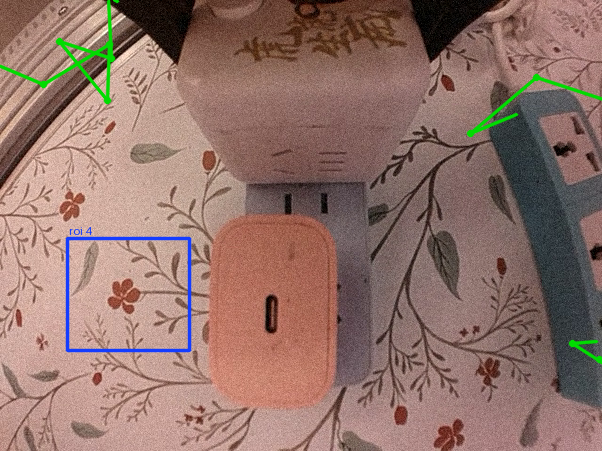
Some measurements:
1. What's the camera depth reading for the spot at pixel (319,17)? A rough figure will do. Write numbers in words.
Six centimetres
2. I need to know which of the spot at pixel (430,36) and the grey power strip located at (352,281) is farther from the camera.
The grey power strip located at (352,281)
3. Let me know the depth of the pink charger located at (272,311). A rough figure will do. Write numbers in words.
Seven centimetres
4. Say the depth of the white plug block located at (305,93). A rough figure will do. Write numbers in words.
Six centimetres
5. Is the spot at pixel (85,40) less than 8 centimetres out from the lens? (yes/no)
No
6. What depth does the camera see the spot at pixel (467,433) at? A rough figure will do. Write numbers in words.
Twelve centimetres
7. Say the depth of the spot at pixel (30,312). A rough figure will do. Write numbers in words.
Fourteen centimetres
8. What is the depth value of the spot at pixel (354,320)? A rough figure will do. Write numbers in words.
Ten centimetres
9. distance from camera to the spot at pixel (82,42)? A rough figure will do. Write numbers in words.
Seventeen centimetres
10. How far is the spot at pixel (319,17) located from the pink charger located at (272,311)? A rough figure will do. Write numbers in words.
Seven centimetres
